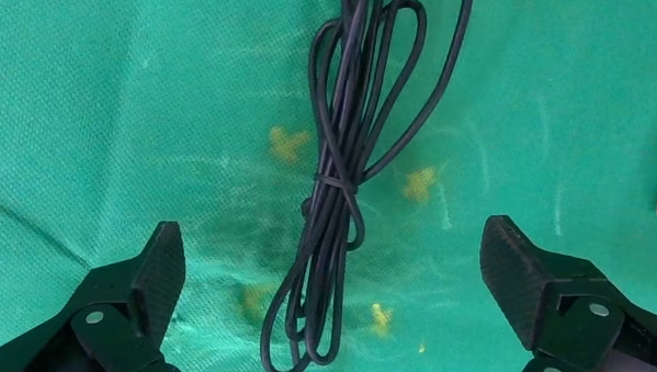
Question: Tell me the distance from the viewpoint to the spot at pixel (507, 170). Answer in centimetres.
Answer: Approximately 19.8 cm.

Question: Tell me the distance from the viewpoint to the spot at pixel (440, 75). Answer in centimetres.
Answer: Approximately 17.9 cm.

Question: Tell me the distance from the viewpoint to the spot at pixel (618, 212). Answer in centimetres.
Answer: Approximately 22.3 cm.

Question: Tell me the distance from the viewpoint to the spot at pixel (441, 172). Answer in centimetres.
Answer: Approximately 18.9 cm.

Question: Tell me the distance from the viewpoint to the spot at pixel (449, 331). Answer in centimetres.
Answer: Approximately 20.8 cm.

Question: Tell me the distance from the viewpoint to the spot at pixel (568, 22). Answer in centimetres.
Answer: Approximately 19.1 cm.

